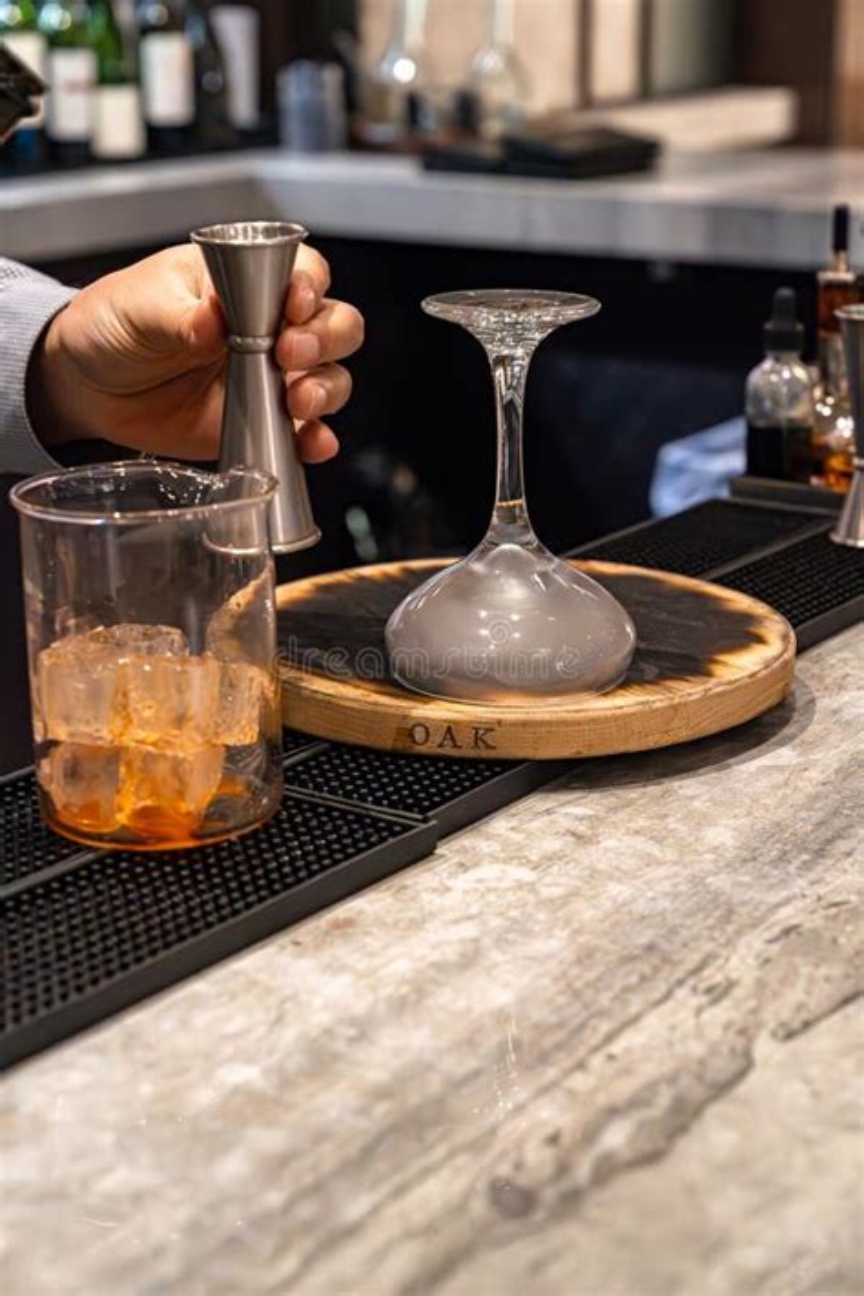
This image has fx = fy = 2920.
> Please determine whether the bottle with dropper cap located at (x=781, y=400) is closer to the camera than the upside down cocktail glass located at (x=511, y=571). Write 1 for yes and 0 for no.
0
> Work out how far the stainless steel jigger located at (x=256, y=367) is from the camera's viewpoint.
About 107.9 centimeters.
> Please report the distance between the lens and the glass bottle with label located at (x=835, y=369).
146.1 centimeters, roughly.
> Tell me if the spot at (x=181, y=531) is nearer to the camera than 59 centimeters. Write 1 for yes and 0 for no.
0
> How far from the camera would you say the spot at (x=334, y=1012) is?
Depth: 90.3 centimeters.
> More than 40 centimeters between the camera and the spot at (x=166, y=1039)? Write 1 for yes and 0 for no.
1
